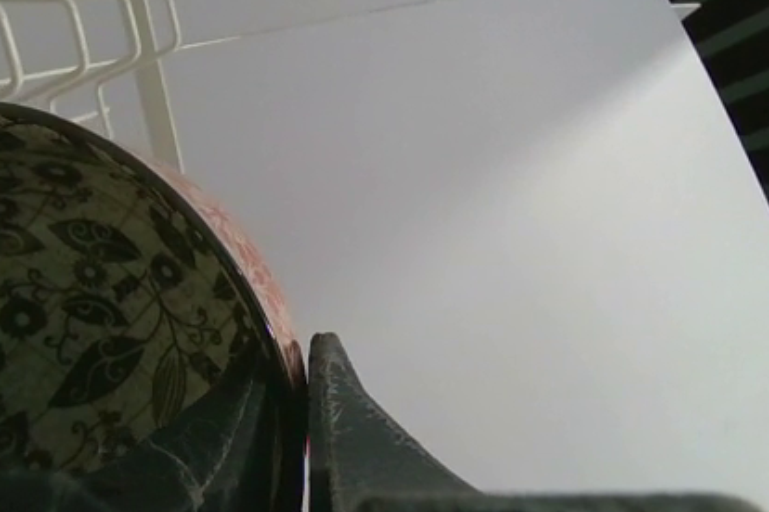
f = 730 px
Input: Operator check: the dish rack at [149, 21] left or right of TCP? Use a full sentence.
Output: With respect to the fingers, the dish rack at [149, 21] is located on the left.
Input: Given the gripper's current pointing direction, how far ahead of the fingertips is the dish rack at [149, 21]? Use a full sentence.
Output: Along the gripper's pointing direction, the dish rack at [149, 21] lies ahead of the fingertips by 216 mm.
